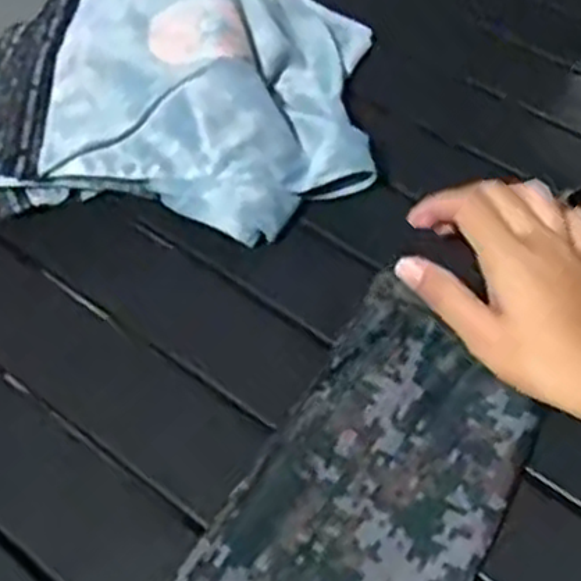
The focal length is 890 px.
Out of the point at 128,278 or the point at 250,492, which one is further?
the point at 128,278

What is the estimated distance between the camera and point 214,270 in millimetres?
517

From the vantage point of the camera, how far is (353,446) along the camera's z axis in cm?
43.2

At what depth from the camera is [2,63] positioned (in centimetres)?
56.9

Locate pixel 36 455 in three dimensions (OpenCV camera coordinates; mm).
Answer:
(-124, 80, 450)

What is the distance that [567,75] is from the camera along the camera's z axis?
59.8cm

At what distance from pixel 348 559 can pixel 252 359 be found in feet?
0.412

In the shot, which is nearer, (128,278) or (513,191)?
(513,191)

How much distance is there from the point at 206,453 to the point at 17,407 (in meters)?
0.104

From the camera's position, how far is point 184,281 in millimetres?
512

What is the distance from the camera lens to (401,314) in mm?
465

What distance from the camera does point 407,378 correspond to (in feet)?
1.467

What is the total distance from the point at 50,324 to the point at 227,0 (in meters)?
0.228

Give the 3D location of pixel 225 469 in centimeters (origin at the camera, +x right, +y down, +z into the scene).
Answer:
(-3.0, 8.5, 43.1)

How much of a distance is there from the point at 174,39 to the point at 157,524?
0.285 meters

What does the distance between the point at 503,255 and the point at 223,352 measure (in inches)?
6.39

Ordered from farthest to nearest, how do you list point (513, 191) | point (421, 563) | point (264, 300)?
point (264, 300) → point (513, 191) → point (421, 563)

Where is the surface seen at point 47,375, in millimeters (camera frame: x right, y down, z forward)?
(-126, 44, 478)

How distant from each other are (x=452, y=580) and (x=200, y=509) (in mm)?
120

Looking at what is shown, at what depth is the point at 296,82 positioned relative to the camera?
0.560 meters

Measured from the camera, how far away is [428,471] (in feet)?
1.367

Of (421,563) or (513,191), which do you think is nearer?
(421,563)

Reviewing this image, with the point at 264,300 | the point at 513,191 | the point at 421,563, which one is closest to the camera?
the point at 421,563
